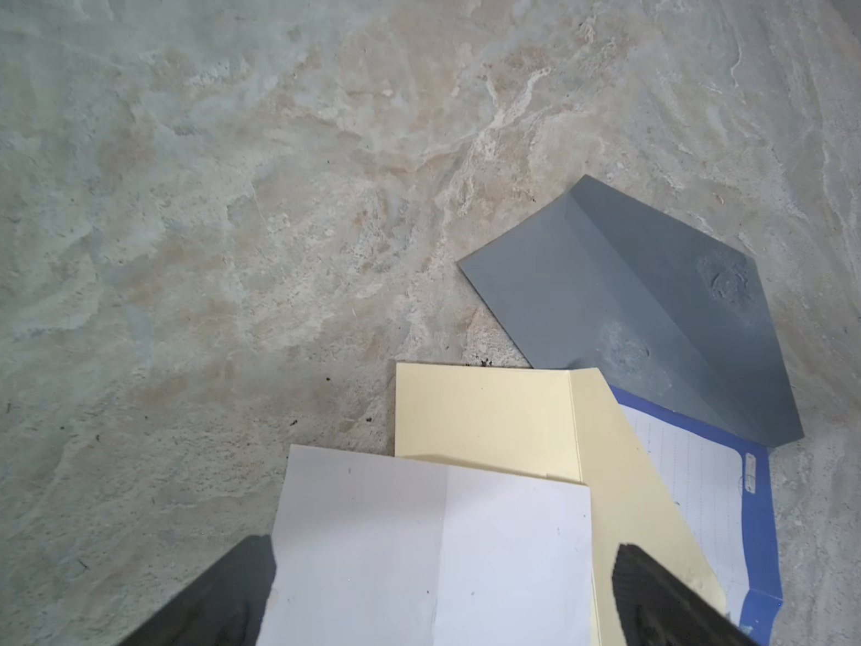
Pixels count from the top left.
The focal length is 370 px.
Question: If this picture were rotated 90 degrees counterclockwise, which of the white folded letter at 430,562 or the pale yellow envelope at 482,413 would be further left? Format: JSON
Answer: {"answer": "the pale yellow envelope"}

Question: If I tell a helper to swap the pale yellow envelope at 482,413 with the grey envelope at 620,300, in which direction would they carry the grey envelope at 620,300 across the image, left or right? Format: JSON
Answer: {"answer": "left"}

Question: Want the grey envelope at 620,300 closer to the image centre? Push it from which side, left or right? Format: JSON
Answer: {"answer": "right"}

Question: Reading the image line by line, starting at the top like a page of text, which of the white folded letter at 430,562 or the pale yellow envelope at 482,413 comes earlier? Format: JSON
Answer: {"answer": "the pale yellow envelope"}

